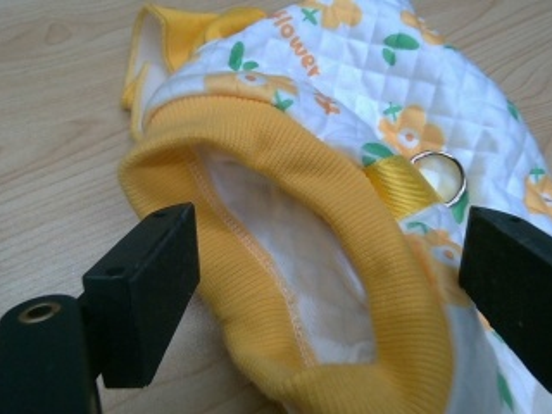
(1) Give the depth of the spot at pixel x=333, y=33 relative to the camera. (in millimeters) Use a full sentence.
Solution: The spot at pixel x=333, y=33 is at a depth of 153 mm.
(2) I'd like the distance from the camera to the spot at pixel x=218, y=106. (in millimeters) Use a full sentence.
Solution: The spot at pixel x=218, y=106 appears at a camera distance of 116 mm.
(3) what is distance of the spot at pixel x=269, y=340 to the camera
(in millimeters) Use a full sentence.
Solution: The camera is separated from the spot at pixel x=269, y=340 by 105 mm.
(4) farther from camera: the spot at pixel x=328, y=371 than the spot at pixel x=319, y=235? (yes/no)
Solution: no
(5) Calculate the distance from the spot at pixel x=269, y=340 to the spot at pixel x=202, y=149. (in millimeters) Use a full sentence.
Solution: The spot at pixel x=269, y=340 and the spot at pixel x=202, y=149 sit about 62 mm from each other.
